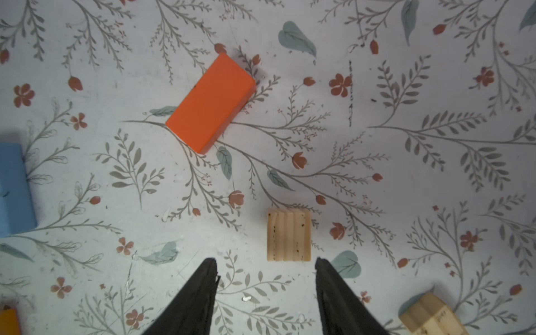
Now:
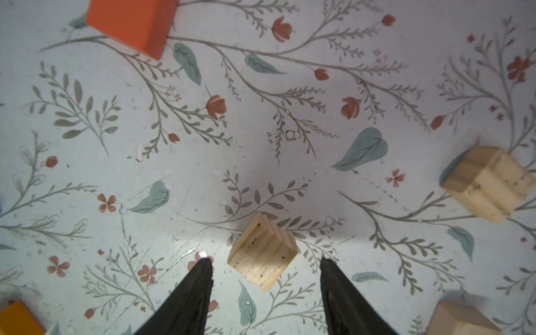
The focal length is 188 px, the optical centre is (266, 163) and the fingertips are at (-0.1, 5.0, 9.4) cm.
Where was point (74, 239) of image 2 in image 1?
[85, 268]
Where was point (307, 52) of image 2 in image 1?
[314, 181]
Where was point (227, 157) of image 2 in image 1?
[232, 239]
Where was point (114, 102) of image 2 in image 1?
[161, 172]
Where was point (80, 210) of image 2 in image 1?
[101, 245]
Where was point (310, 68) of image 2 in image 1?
[313, 193]
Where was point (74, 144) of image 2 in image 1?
[118, 193]
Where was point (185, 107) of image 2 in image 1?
[212, 191]
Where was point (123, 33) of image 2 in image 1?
[188, 137]
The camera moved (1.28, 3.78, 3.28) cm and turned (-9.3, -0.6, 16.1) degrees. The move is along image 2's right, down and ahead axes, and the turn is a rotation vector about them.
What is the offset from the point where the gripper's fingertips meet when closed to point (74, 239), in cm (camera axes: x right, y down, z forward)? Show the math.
Match in image 1: (85, 268)
Lens distortion: small
Without the rotation = (85, 268) rotated by (9.3, 0.6, -16.1) degrees = (133, 271)
Shift in x = 133 − 74 = 59 px
Pixels from centre = 133 − 266 = -133 px
Depth = (focal length × move right − pixels from centre × move ahead) ÷ shift = (188 × 1.28 − (-133) × 3.28) ÷ 59 = (240.64 − (-436.24)) ÷ 59 = 676.88 ÷ 59 = 11.5 cm
Right of the camera ≈ -11.8 cm
Down from the camera ≈ 4.4 cm
From the fingertips = (right, down, depth) − fingertips = (-11.8, 4.4, 11.5) − (-0.1, 5.0, 9.4) = (-11.7, -0.6, 2.1) cm
Between the fingers? no
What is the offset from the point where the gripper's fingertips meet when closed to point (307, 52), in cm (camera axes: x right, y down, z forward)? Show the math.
Match in image 1: (314, 181)
Lens distortion: small, but non-square pixels can throw off triangulation
Estimated depth ≈ 10.5 cm
Right of the camera ≈ 2.3 cm
Down from the camera ≈ -5.8 cm
From the fingertips = (right, down, depth) − fingertips = (2.3, -5.8, 10.5) − (-0.1, 5.0, 9.4) = (2.4, -10.8, 1.1) cm
Between the fingers? no
